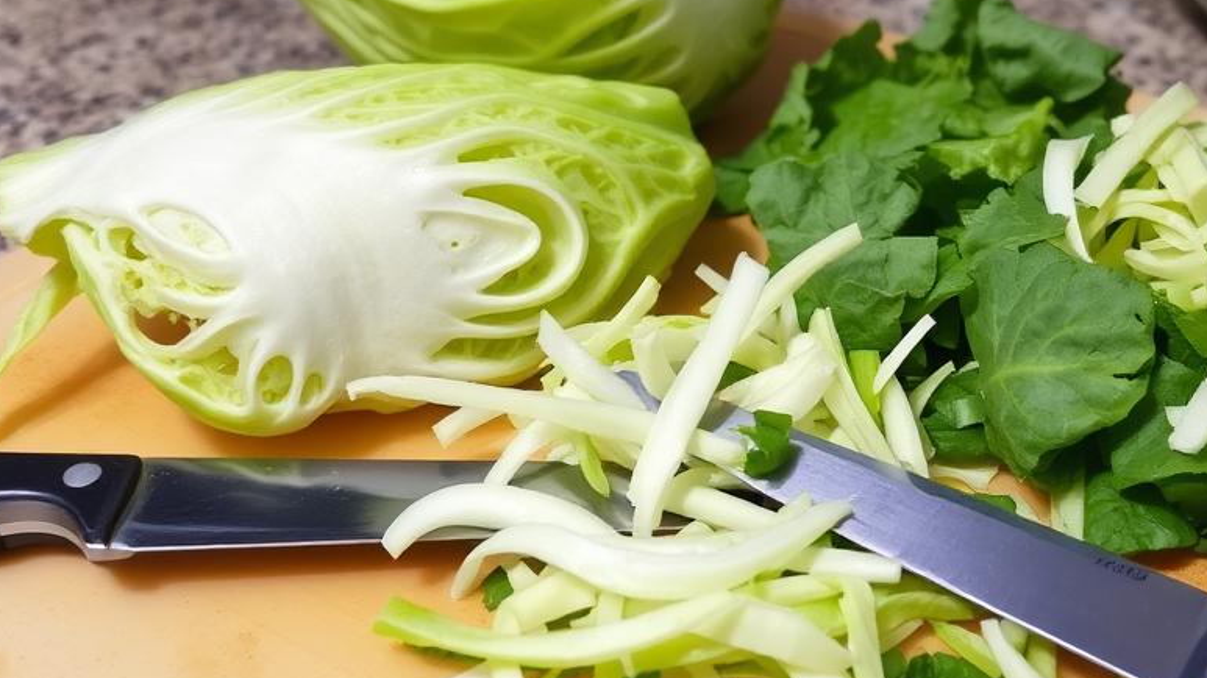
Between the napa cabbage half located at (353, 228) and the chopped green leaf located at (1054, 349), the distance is seventeen centimetres.
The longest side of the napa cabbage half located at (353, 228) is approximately seventeen centimetres.
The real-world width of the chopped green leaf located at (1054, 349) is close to five centimetres.
